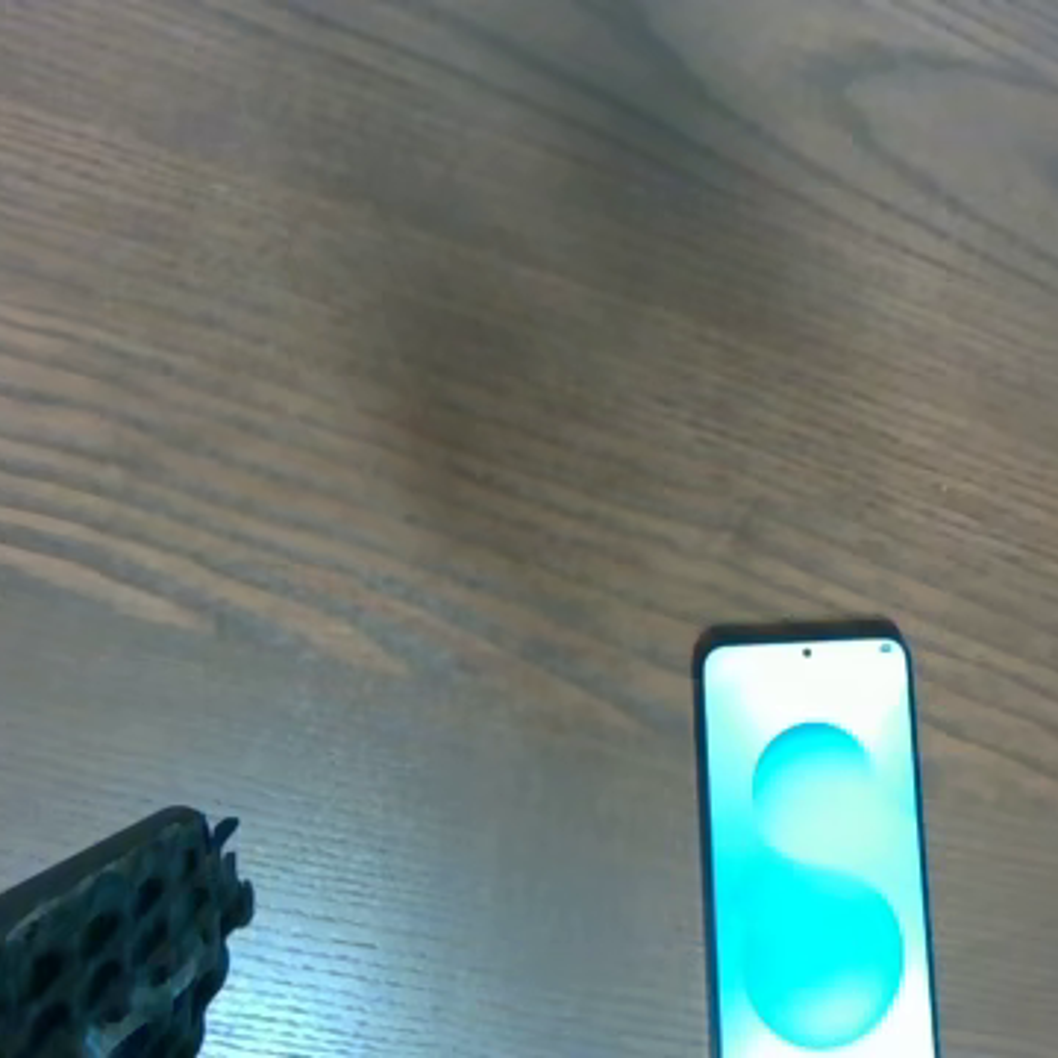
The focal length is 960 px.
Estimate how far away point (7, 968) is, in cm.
6.8
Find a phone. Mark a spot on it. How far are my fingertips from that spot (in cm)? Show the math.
Where the fingertips would meet: pixel (662, 868), depth ≈ 9.5 cm
Phone: pixel (818, 921), depth ≈ 30.4 cm
Forward = object depth − fingertip depth = 30.4 − 9.5 = 20.9 cm
Right of the fingertips ≈ 4.8 cm
Down from the fingertips ≈ 9.1 cm
Total distance = √(forward² + right² + down²) = √(20.9² + 4.8² + 9.1²) = 23.3 cm
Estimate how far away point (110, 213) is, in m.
0.293
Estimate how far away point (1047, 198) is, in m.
0.382
